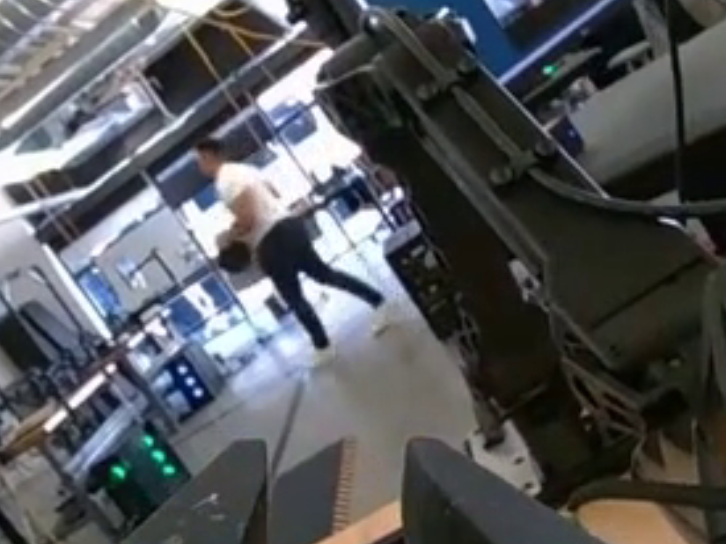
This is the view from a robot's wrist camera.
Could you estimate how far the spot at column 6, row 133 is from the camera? 5239 millimeters
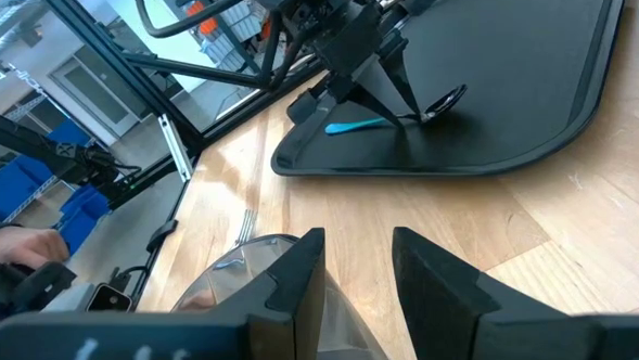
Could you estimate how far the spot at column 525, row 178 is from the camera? 246 millimeters
